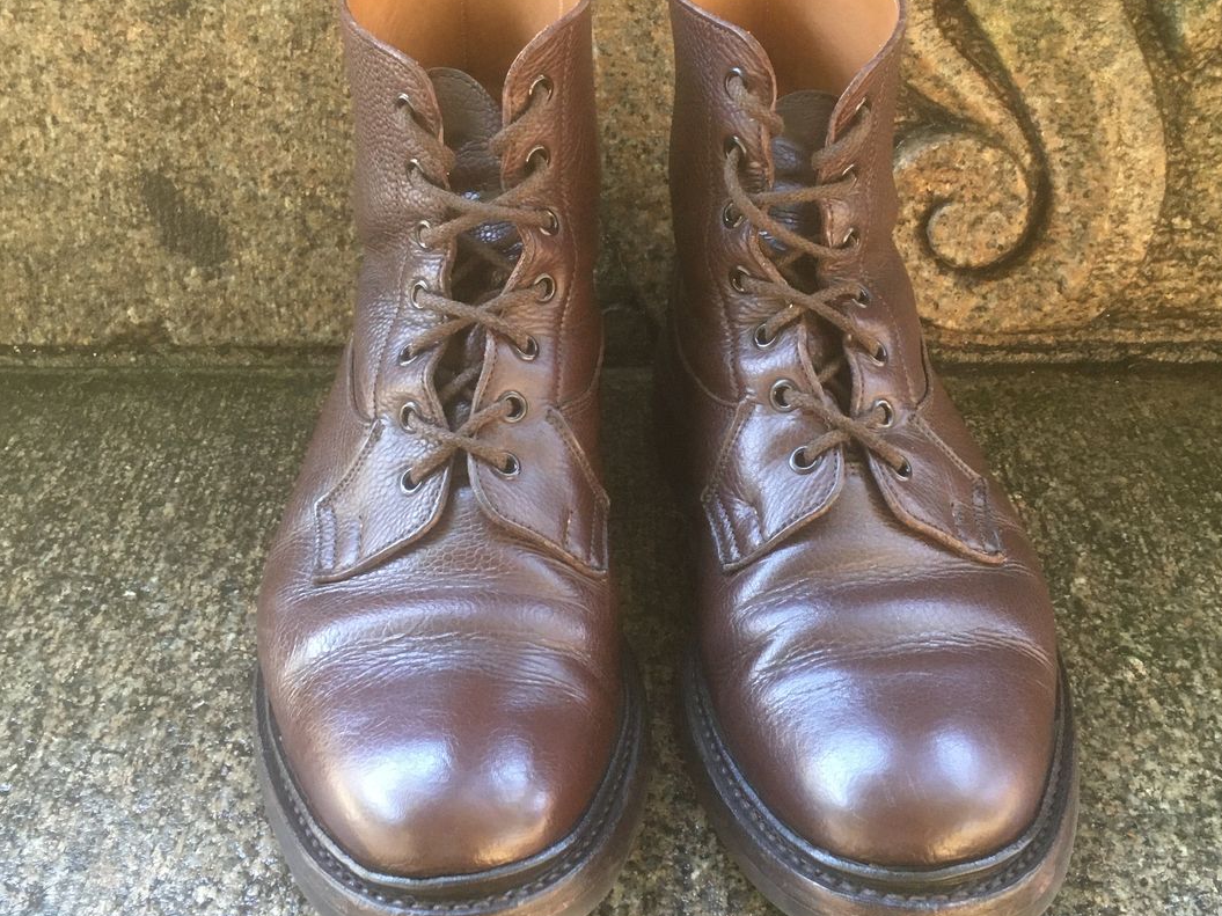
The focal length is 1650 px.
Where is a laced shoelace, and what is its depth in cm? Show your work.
Location: (466, 310)
Edge pixels: (447, 466), (503, 129)
Size in pixels = √((503 - 447)² + (466 - 129)²) = 342 px
Actual size ≈ 11.4 cm
Distance from the camera = focal length · actual size / size in pixels = 1650 · 11.4 / 342 = 55.0 cm
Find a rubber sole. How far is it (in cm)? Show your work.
Location: (878, 887)
Edge pixels: (711, 820), (1056, 891)
Size in pixels = √((1056 - 711)² + (891 - 820)²) = 352 px
Actual size ≈ 10.2 cm
Distance from the camera = focal length · actual size / size in pixels = 1650 · 10.2 / 352 = 47.8 cm
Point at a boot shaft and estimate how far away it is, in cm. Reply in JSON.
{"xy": [525, 134], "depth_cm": 53.9}
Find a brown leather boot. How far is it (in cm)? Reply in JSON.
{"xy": [458, 493], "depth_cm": 53.6}
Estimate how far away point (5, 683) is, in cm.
59.3
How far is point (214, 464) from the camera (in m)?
0.707
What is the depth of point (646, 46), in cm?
69.5
